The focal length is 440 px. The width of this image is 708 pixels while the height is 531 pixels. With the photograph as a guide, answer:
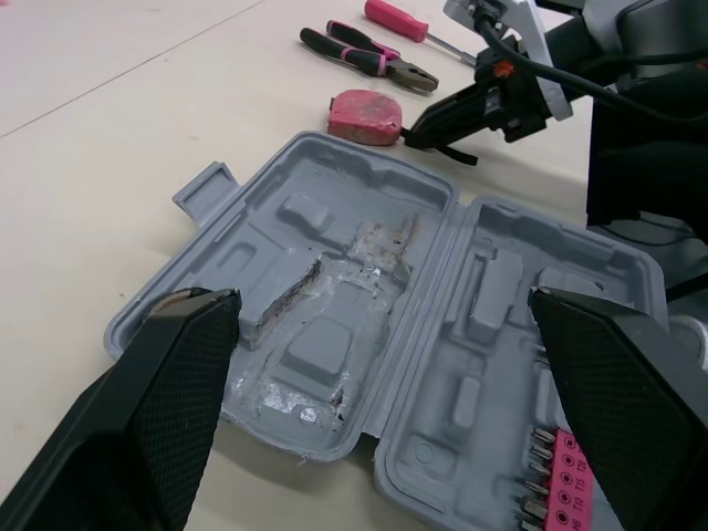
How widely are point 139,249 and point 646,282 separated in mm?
297

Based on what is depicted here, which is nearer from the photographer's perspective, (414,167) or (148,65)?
(414,167)

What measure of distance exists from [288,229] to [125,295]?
0.094m

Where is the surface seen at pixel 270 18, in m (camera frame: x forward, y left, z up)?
(0.489, 0.092, 0.285)

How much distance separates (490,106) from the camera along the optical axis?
29.2cm

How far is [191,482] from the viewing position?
0.074 meters

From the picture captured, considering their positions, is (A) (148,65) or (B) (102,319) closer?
(B) (102,319)

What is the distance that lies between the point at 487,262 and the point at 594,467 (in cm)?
18.2

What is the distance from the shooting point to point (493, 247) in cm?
26.7

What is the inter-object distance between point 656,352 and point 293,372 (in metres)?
0.160

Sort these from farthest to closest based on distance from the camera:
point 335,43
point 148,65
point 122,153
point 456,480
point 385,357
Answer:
point 335,43
point 148,65
point 122,153
point 385,357
point 456,480

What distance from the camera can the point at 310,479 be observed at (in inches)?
7.04

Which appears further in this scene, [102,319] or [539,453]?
[102,319]

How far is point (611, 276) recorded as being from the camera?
0.884 feet

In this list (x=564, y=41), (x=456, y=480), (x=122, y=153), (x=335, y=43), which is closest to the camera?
(x=456, y=480)

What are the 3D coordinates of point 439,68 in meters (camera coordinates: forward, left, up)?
(0.460, -0.094, 0.214)

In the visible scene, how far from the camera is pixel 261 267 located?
0.776ft

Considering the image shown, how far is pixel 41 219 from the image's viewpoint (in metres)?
0.254

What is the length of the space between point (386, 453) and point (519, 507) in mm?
60

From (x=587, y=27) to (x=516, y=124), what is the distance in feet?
0.223

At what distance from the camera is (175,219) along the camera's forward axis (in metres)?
0.266

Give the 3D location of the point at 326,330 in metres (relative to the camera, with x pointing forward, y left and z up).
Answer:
(0.218, 0.012, -0.030)

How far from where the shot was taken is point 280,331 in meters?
0.215
